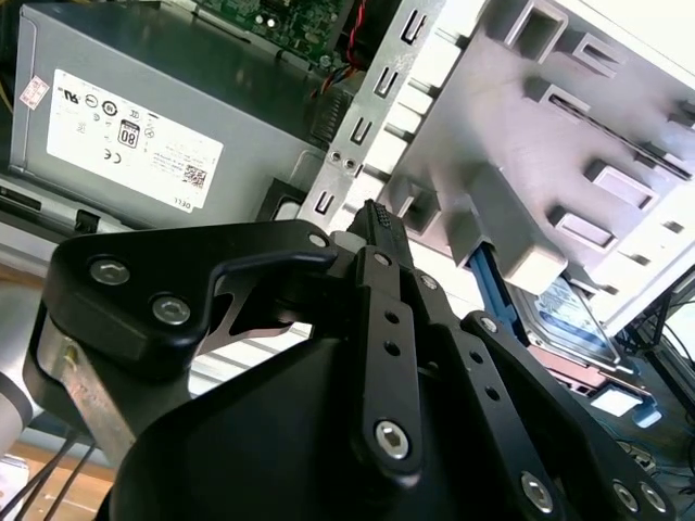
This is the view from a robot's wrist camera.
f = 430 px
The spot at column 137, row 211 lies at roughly 22.0 cm from the camera.
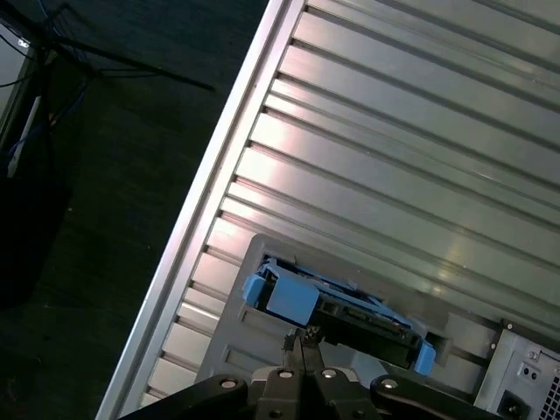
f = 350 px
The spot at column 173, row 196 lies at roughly 118.5 cm from the camera.
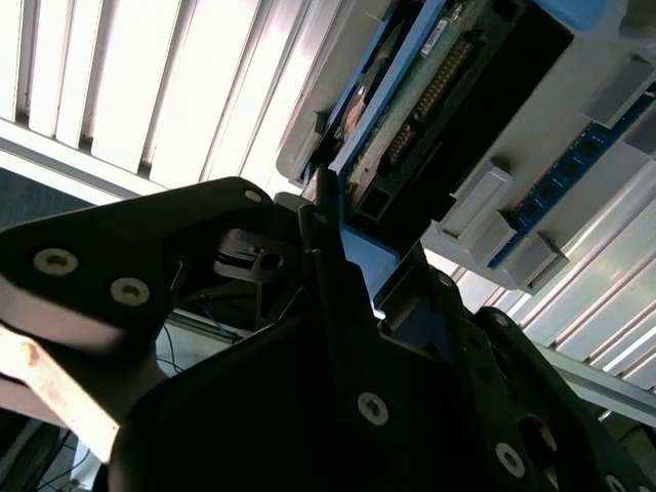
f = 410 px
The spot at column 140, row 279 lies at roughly 7.1 cm from the camera.
